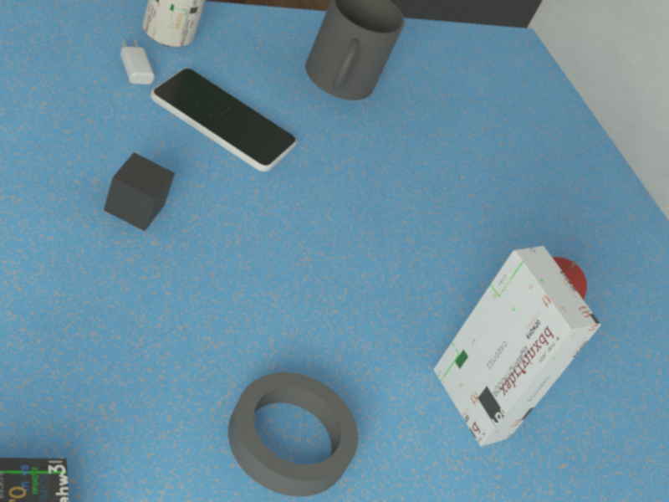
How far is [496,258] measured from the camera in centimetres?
115.3

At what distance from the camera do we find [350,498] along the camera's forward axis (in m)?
0.88

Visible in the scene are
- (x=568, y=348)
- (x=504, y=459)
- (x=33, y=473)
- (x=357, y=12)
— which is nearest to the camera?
(x=33, y=473)

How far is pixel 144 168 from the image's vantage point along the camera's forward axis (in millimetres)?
996

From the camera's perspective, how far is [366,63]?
122.4 cm

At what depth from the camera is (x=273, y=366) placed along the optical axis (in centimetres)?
94.4

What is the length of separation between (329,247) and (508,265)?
23.1cm

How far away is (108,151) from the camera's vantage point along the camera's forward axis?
105.9 centimetres

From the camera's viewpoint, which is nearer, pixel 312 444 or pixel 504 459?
pixel 312 444

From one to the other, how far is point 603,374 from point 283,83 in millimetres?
489

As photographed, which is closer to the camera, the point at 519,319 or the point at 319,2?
the point at 519,319

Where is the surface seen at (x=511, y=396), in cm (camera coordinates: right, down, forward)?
(15.3, 12.6, 91.9)

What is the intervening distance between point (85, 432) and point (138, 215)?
0.778 feet

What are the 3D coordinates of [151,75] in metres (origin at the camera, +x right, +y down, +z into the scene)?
(-0.197, -0.188, 1.143)

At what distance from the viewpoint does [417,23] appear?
1.44 meters

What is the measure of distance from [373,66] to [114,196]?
38.6 cm

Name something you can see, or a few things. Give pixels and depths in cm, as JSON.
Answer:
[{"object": "box", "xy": [515, 345], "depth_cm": 90.6}, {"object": "mug", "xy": [353, 48], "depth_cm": 118.4}]

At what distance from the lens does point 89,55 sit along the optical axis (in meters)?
1.15
